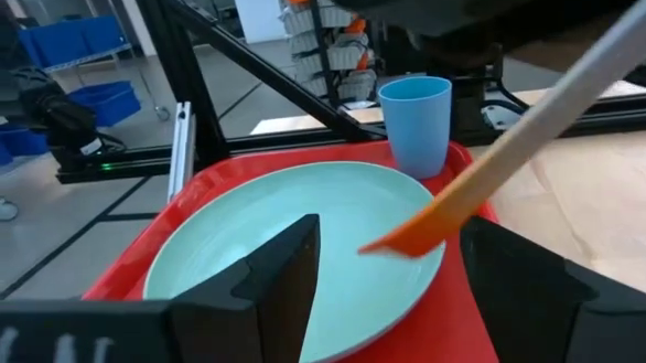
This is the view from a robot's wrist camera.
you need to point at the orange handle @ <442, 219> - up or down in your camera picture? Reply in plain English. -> Seen from the hand camera, aiming at the orange handle @ <442, 219> calls for a shift up.
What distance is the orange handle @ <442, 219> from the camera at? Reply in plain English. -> Looking through the camera, the orange handle @ <442, 219> is about 7 cm away.
